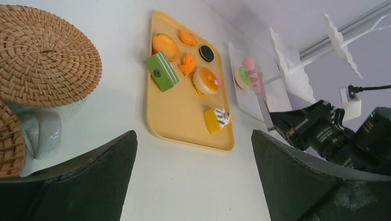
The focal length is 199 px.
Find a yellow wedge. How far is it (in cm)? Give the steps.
Pixel: (214, 121)
Endpoints: (205, 124), (227, 112)
Size in pixels = √((227 - 205)² + (124 - 112)²) = 25 px
Real size ≈ 5.4 cm
Distance from the camera = focal length × real size / size in pixels = 199 × 5.4 / 25 = 43.0 cm
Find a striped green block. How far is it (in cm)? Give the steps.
Pixel: (161, 71)
Endpoints: (152, 55), (171, 87)
Size in pixels = √((171 - 152)² + (87 - 55)²) = 37 px
Real size ≈ 6.6 cm
Distance from the camera = focal length × real size / size in pixels = 199 × 6.6 / 37 = 35.5 cm
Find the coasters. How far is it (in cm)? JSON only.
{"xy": [46, 55], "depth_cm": 17.1}
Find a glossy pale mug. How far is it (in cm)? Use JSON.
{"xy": [43, 133], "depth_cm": 16.2}
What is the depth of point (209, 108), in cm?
45.2
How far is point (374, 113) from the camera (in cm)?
27.1
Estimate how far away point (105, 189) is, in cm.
9.7
